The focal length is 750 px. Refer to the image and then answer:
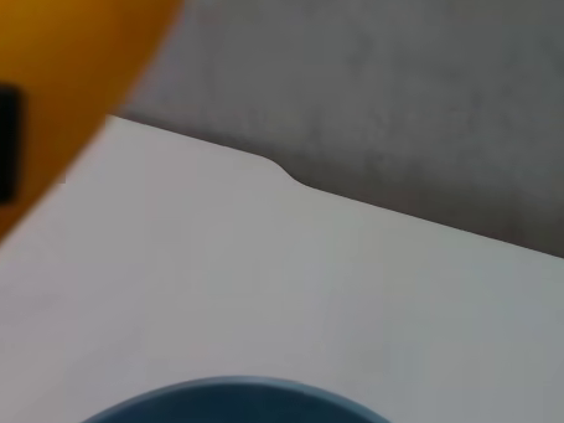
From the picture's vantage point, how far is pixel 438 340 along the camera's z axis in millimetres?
435

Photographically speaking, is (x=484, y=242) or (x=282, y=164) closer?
(x=484, y=242)

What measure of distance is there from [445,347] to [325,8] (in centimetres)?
26.0

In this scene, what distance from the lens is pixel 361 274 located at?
491 mm

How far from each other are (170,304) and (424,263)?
0.170 metres

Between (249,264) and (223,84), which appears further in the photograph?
(223,84)

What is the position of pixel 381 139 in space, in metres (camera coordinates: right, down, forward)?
(0.076, -0.055, 0.576)

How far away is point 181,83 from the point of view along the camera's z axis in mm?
655

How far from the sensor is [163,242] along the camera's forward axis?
0.525 m

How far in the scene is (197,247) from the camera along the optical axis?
52.0 centimetres

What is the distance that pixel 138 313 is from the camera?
1.508 ft

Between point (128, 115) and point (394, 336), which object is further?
point (128, 115)

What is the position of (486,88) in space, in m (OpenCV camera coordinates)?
(0.139, -0.083, 0.511)

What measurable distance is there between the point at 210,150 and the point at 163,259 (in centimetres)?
15.9

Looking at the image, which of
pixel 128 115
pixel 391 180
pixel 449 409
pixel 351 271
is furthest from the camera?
pixel 128 115

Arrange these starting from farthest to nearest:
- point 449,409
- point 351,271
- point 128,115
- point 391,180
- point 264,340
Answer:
1. point 128,115
2. point 391,180
3. point 351,271
4. point 264,340
5. point 449,409

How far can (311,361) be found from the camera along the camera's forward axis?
1.380ft

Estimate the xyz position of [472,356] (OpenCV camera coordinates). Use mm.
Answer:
(109, 83, 423)

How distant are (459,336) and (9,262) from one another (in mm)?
296

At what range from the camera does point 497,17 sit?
48.4cm

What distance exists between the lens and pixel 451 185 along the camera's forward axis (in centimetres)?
56.3

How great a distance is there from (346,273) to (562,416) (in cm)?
16.3
